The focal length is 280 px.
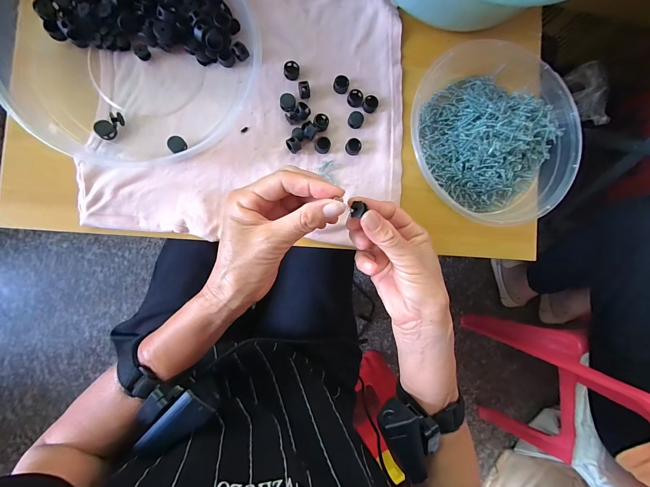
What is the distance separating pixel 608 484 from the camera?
1.768ft

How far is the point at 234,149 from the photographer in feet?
1.006

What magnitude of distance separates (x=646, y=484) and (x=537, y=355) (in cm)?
24.5

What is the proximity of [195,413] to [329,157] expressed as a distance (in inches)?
10.76

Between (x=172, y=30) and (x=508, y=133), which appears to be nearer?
(x=172, y=30)

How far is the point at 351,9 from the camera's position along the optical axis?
1.077 feet

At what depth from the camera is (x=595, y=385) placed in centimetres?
54.5

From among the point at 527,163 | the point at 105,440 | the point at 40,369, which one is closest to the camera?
the point at 105,440

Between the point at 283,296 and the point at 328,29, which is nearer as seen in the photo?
the point at 328,29

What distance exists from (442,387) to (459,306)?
740mm

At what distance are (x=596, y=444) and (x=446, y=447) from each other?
1.828ft

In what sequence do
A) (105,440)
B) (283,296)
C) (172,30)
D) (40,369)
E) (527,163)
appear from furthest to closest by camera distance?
(40,369) > (283,296) > (527,163) > (172,30) > (105,440)

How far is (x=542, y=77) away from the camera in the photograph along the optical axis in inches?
13.03

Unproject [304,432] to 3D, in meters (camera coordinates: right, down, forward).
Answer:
(-0.020, 0.184, 0.276)

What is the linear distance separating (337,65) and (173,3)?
171 mm

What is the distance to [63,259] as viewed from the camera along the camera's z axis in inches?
29.21

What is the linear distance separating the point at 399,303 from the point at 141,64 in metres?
0.355

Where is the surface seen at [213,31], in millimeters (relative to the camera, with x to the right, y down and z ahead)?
(-112, -213, 285)

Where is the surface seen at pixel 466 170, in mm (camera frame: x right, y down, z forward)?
(161, -83, 322)

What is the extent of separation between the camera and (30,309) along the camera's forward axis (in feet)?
2.353

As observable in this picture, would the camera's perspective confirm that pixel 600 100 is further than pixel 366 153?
Yes

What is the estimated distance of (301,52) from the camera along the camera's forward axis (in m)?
0.320

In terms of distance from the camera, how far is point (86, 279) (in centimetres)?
74.6
